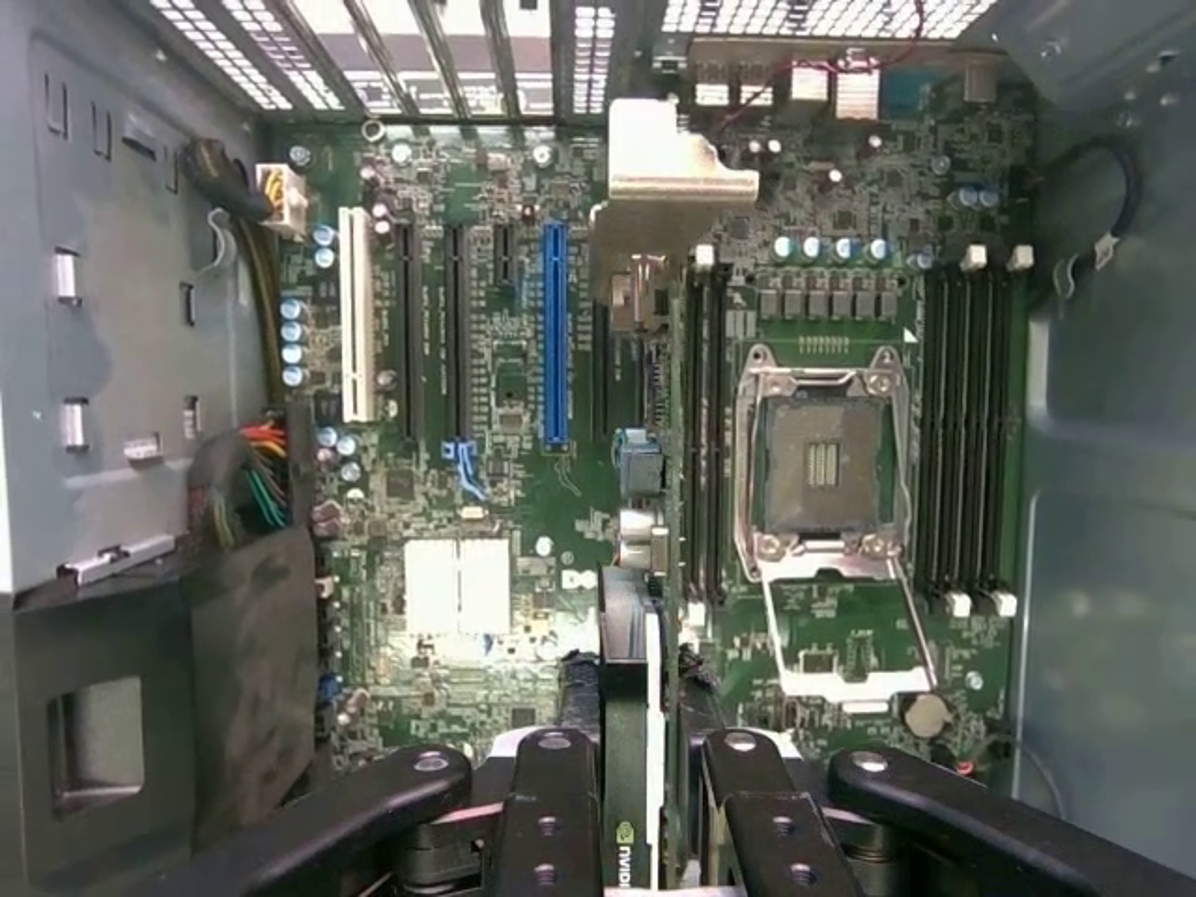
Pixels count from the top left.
**Drag the CPU socket horizontally toward the nearest side edge of the frame. Which of its sides is at the back, left or right?**
left

**Turning the picture 90 degrees anticlockwise into portrait, which half would hold the CPU socket, the bottom or top?**
top

